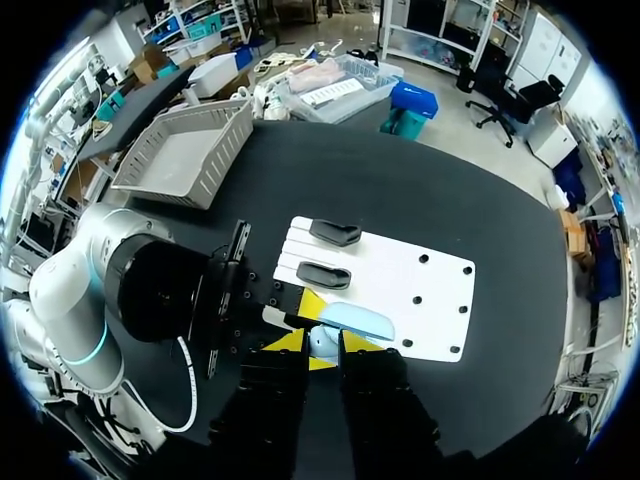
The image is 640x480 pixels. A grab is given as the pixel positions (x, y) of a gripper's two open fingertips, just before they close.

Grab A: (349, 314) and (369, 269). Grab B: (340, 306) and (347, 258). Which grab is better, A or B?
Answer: B

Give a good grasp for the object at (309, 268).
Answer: [[319, 296], [328, 261]]

